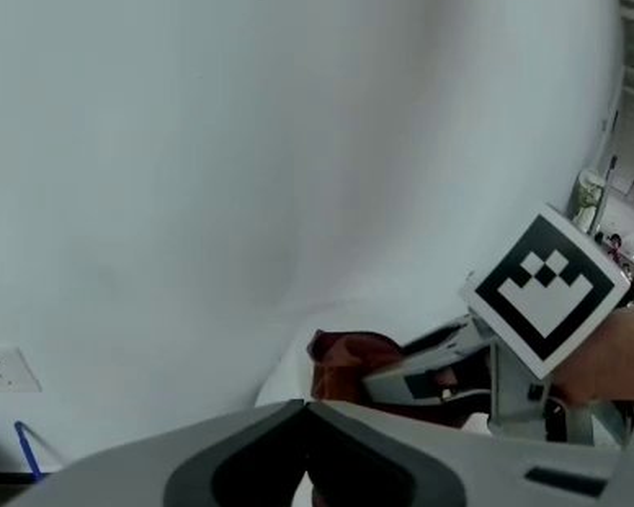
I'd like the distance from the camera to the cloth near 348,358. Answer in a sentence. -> The camera is 0.197 m from the cloth near 348,358.
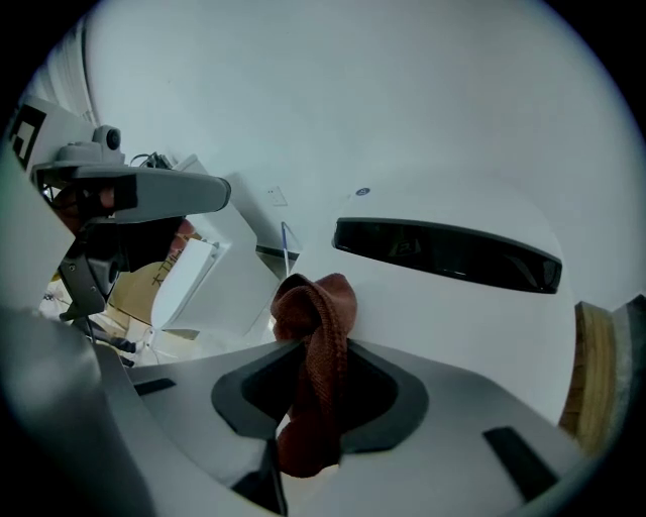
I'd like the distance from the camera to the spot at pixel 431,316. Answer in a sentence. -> The camera is 0.120 m from the spot at pixel 431,316.
